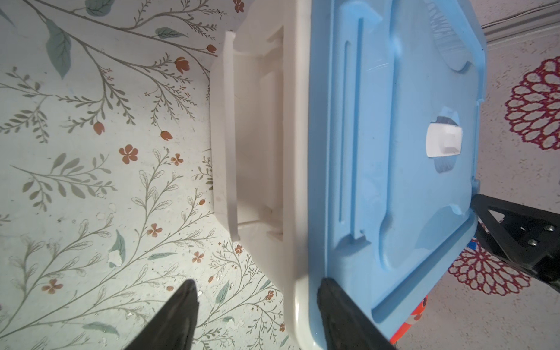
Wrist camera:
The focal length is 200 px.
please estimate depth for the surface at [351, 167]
4.0 inches.
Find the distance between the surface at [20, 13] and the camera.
5.3 inches.
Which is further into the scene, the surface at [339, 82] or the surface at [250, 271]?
The surface at [250, 271].
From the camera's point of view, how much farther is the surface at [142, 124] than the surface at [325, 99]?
4.1 inches.
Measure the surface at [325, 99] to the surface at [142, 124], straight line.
7.5 inches.
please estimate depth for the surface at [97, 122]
6.7 inches.
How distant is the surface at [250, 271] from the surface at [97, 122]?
9.9 inches.
